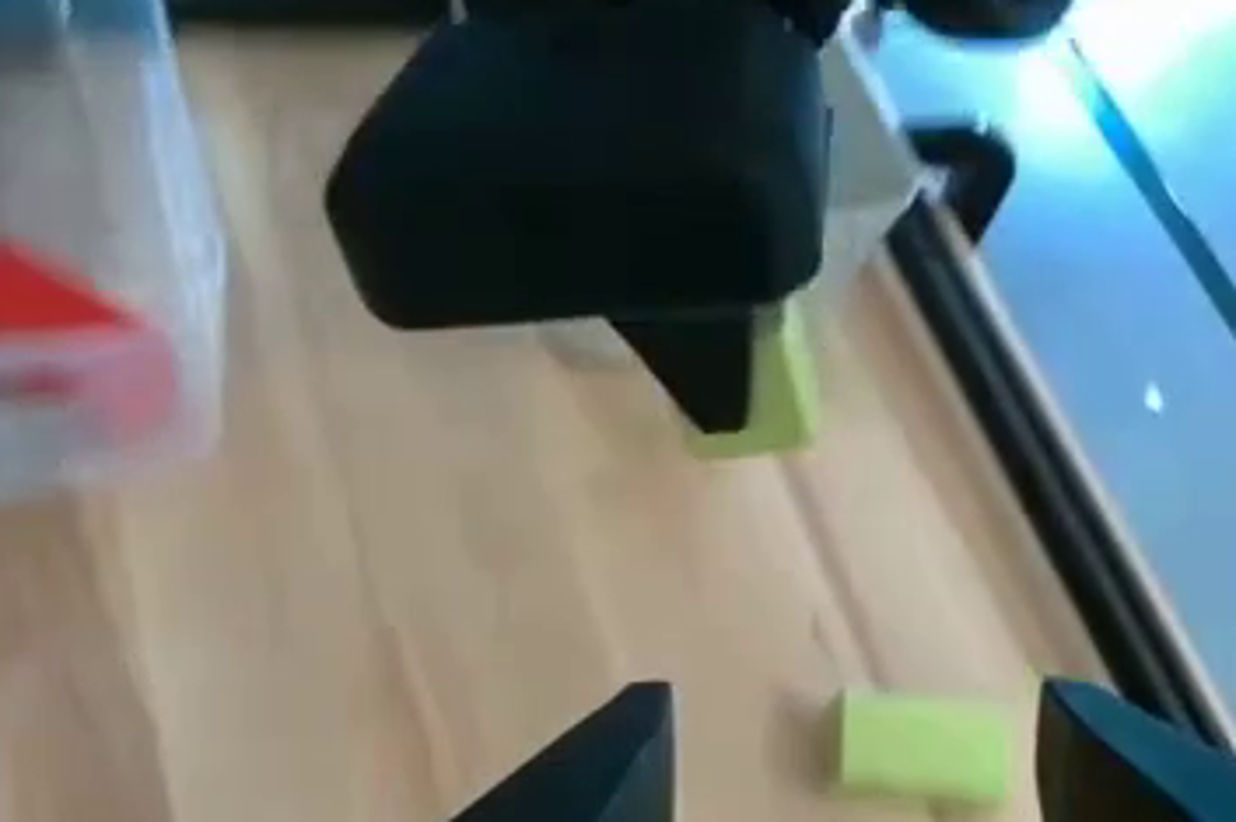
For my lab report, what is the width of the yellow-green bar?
~3.5 cm

